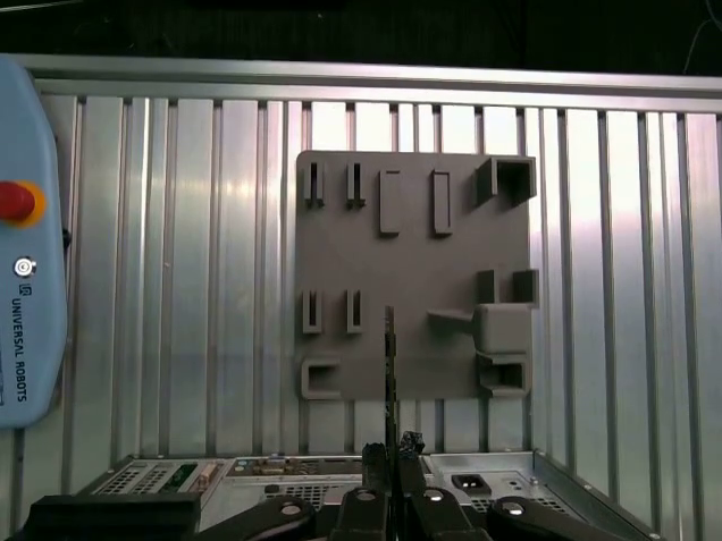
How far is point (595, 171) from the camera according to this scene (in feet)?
1.369

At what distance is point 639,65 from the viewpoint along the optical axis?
1304 mm

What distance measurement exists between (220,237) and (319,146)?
119 mm

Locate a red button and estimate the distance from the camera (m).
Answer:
(14, 202), 0.332 m

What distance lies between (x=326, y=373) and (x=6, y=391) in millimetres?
246

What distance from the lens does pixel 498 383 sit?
37.5cm

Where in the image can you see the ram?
(389, 360)

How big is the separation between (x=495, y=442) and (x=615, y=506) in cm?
11.9

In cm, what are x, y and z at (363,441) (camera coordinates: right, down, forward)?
(0.3, 14.8, 38.7)

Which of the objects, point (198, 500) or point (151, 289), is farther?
point (151, 289)

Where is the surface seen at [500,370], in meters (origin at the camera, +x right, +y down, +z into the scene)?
(0.118, 0.085, 0.380)

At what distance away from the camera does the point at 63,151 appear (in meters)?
0.388

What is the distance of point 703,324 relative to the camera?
41.0cm

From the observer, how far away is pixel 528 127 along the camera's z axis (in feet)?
1.369

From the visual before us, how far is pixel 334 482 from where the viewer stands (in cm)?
32.4

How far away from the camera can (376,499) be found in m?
0.106

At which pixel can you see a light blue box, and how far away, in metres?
(23,281), 0.346 metres

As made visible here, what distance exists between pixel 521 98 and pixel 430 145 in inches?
3.91

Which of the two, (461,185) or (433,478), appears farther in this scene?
(461,185)

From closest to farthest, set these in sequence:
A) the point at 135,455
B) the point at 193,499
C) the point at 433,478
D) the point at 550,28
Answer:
the point at 193,499, the point at 433,478, the point at 135,455, the point at 550,28

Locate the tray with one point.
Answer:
(412, 270)
